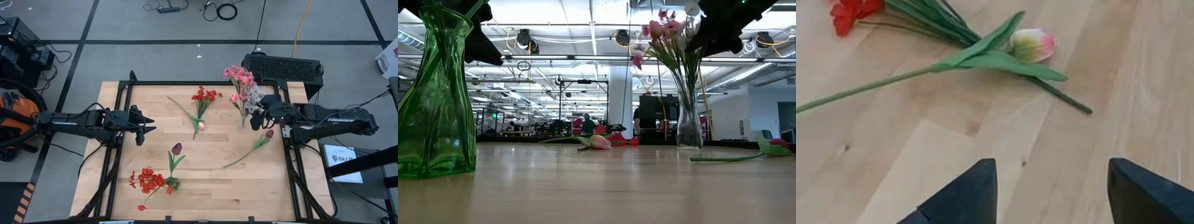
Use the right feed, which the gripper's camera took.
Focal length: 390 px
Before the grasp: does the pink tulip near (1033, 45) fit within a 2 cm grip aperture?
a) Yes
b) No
b
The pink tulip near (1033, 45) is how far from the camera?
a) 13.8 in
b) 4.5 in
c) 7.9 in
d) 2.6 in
a
